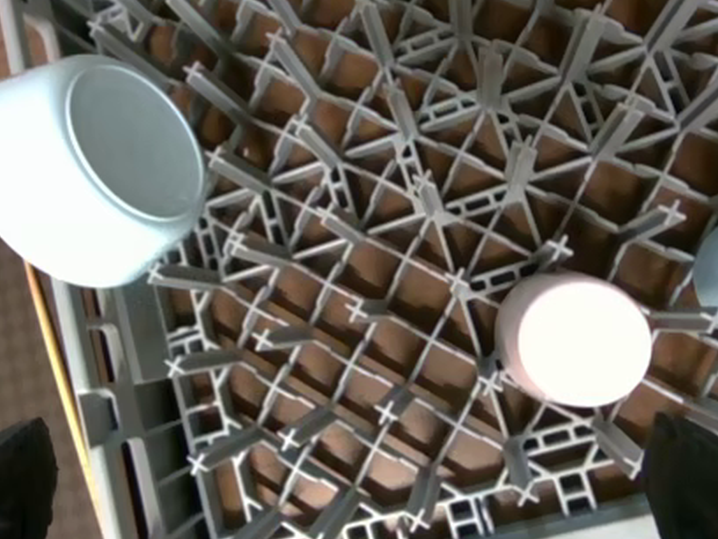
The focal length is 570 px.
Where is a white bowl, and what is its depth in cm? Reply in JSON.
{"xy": [80, 147], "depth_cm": 24.5}
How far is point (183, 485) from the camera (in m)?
0.373
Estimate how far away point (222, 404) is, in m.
0.382
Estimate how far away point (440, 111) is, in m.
0.376
